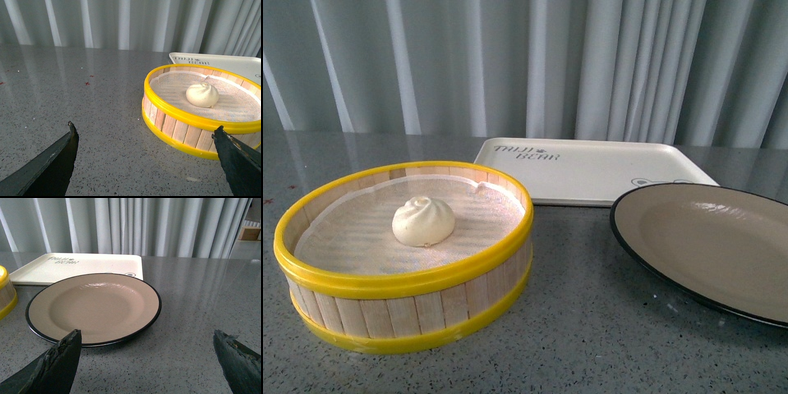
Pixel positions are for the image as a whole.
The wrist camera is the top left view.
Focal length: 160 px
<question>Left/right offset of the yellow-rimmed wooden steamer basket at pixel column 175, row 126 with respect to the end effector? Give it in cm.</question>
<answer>6 centimetres right</answer>
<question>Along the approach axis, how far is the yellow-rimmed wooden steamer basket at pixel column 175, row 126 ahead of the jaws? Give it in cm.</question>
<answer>approx. 11 centimetres</answer>
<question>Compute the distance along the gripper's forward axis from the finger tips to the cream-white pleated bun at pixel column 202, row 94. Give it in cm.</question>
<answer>approx. 18 centimetres</answer>
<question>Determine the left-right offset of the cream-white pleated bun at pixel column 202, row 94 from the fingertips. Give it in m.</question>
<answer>0.12 metres right</answer>
